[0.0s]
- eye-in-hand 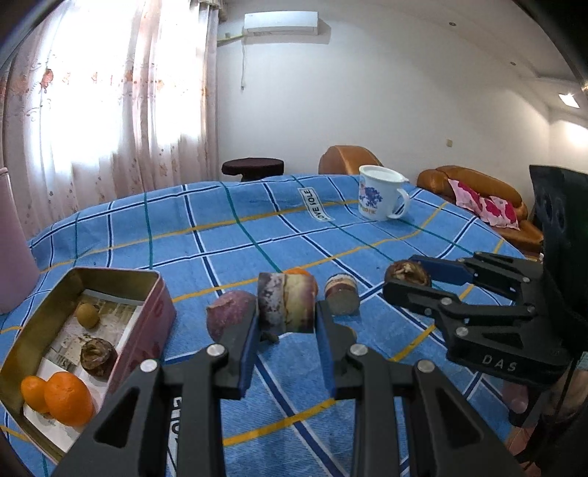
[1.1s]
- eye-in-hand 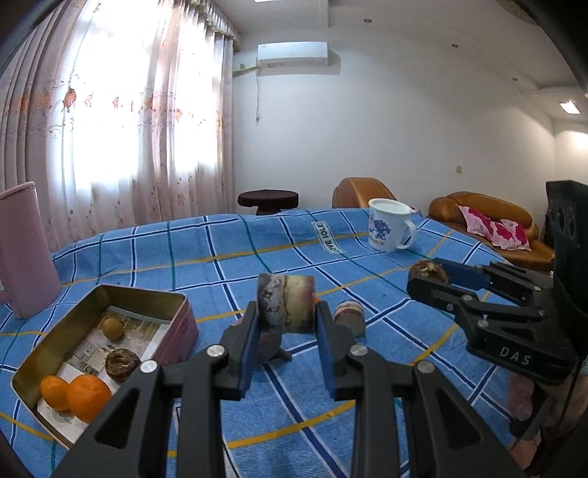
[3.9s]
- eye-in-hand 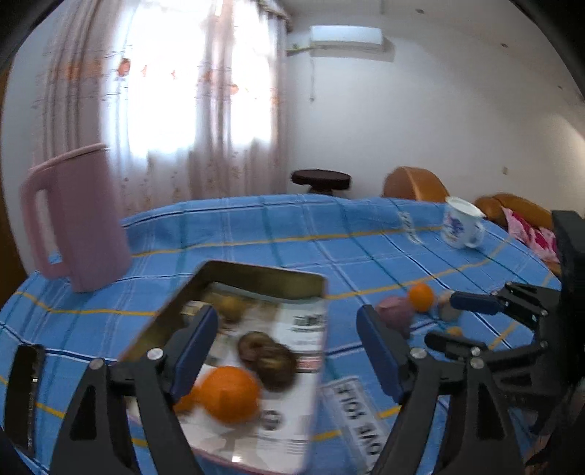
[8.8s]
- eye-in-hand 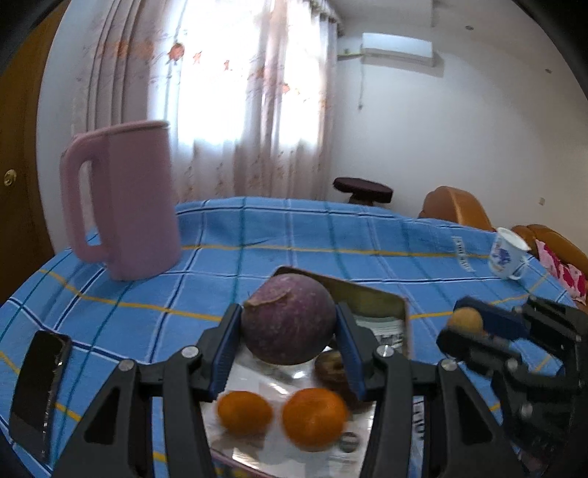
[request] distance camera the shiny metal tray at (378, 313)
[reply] 23.3 cm
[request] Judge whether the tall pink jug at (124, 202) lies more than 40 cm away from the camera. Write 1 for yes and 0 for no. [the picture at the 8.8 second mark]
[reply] 0
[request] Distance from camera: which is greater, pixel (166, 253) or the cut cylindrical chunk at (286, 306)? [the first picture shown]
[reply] Pixel (166, 253)
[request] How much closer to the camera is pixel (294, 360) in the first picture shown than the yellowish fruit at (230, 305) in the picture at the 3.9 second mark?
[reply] 6.2 cm
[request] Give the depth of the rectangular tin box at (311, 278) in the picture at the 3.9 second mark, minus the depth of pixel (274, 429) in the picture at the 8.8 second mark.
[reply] 11.2 cm
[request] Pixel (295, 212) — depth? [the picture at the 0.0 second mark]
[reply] 42.1 cm
